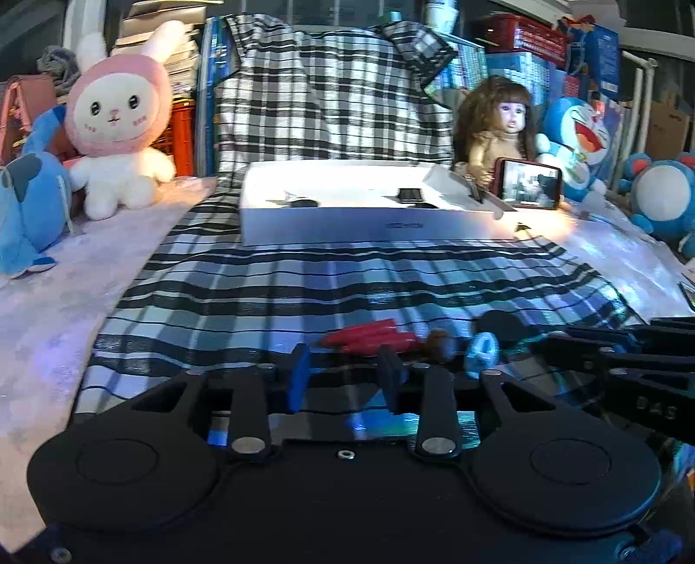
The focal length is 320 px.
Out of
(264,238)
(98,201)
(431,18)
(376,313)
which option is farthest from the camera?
(431,18)

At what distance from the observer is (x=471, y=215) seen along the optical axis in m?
0.31

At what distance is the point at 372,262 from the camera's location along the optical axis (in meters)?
0.26

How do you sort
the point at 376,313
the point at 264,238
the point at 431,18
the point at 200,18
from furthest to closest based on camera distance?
1. the point at 431,18
2. the point at 200,18
3. the point at 264,238
4. the point at 376,313

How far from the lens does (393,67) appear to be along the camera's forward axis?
0.48 meters

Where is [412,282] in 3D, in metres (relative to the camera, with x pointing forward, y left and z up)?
(0.242, -0.051, -0.007)

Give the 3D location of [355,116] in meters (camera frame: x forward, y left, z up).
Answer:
(0.488, -0.016, 0.256)

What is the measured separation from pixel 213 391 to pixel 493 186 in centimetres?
49.7

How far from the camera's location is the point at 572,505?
34mm

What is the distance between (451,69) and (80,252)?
0.72m

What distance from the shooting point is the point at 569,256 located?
30.1cm

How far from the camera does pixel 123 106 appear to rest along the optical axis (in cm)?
30.4

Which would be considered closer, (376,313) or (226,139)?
(376,313)

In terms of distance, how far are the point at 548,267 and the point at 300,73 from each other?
0.44 metres

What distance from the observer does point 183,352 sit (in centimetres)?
16.5

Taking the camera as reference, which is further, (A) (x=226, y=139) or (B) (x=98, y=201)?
(A) (x=226, y=139)

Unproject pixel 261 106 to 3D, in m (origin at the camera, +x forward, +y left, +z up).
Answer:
(0.445, 0.131, 0.259)

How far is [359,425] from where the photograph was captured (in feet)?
0.46

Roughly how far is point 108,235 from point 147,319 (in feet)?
0.67

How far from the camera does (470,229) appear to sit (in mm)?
320

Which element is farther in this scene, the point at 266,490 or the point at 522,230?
the point at 522,230

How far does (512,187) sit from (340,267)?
1.221 feet

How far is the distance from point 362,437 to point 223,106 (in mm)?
479
